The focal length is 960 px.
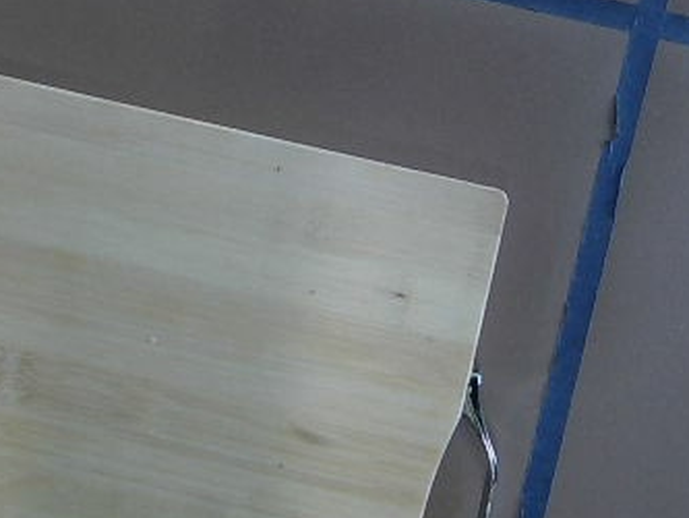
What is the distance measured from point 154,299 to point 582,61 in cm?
17.7

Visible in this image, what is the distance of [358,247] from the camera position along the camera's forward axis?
34.1cm

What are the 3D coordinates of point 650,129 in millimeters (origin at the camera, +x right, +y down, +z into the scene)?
(112, -47, 345)

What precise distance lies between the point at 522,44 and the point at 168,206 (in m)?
0.141

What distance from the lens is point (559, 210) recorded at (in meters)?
0.348

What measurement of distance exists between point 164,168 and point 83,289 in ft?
0.169

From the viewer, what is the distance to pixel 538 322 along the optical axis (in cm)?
35.2

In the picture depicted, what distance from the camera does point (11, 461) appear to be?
350mm

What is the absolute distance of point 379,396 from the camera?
346mm

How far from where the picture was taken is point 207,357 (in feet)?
1.134

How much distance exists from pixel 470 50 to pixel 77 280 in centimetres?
16.4

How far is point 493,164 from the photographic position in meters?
0.347

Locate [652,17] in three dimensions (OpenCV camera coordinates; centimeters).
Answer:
(11.2, -8.8, 34.1)

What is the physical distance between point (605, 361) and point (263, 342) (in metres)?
0.124

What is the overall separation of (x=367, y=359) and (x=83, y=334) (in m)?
0.101

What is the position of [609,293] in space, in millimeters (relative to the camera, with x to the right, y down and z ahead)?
(97, 12, 351)

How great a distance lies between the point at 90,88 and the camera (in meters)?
0.348

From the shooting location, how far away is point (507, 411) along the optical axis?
355mm
